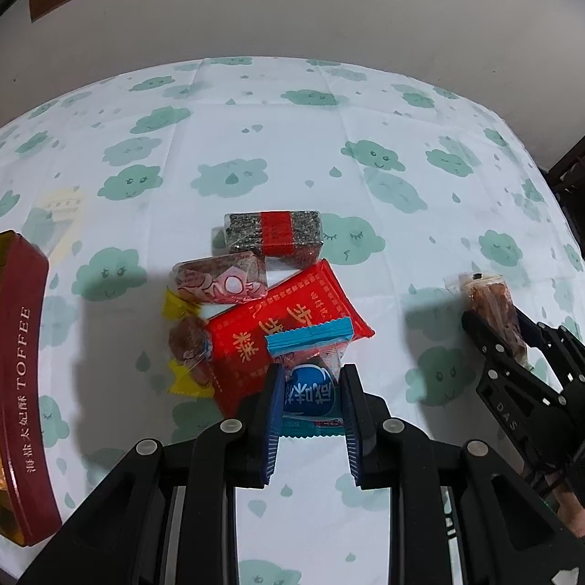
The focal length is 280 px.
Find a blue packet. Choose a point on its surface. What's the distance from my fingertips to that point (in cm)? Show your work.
Where the fingertips would meet: pixel (313, 374), depth ≈ 13.1 cm
Blue packet: pixel (308, 352), depth ≈ 12.0 cm
Ahead = object depth − fingertip depth = 12.0 − 13.1 = -1.1 cm
Right of the fingertips ≈ -0.2 cm
Down from the fingertips ≈ -1.3 cm
Total distance = √(ahead² + right² + down²) = √((-1.1)² + (-0.2)² + (-1.3)²) = 1.7 cm
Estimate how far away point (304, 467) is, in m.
0.156
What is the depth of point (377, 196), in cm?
23.9
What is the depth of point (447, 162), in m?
0.286
